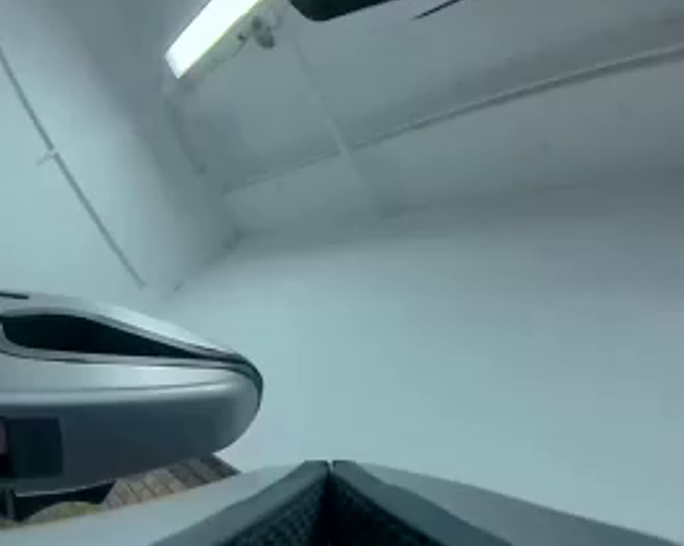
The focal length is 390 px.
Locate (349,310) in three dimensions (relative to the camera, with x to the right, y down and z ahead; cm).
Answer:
(3.3, 16.0, 164.9)

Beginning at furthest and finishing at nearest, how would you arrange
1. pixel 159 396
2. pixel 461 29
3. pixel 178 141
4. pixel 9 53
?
pixel 178 141 → pixel 9 53 → pixel 461 29 → pixel 159 396

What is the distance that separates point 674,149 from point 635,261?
671mm

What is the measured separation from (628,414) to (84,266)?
3.241m

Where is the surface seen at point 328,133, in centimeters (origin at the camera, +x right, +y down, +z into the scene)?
(-7.7, -85.7, 232.9)

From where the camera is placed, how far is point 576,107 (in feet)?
4.801

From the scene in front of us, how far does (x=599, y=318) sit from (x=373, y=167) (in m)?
1.572

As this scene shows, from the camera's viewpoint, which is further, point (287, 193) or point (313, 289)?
point (287, 193)

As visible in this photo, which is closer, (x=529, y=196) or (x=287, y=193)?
(x=529, y=196)

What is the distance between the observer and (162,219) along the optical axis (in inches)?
121.98

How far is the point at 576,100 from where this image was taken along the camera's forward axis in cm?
144.5

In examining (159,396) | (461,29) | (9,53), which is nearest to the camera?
(159,396)

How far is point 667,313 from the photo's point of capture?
872 mm

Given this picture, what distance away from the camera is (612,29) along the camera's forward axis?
129.7 cm

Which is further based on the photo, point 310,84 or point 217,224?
point 217,224

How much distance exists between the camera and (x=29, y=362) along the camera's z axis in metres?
0.091

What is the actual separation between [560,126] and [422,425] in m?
1.395

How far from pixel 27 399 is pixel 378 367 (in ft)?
4.059

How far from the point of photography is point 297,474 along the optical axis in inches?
3.87

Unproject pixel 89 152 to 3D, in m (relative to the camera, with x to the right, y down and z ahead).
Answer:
(-1.962, -0.936, 2.654)

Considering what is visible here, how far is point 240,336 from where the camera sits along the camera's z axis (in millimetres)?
1899

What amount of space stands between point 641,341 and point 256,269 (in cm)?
223.5

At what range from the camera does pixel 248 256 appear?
9.723 feet
